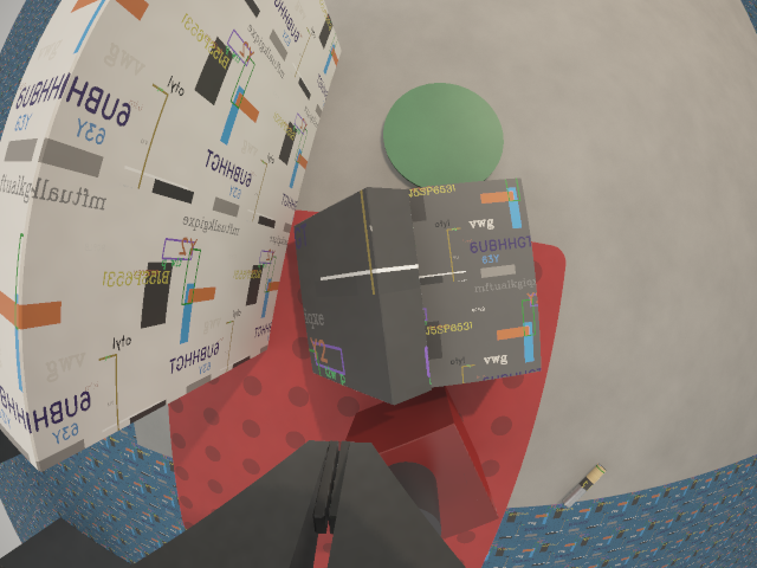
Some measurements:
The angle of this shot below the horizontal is 84°.
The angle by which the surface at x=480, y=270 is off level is 0°.
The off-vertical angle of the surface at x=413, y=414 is 0°.
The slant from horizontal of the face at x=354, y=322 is 50°.
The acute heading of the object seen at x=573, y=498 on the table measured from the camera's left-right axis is 50°.
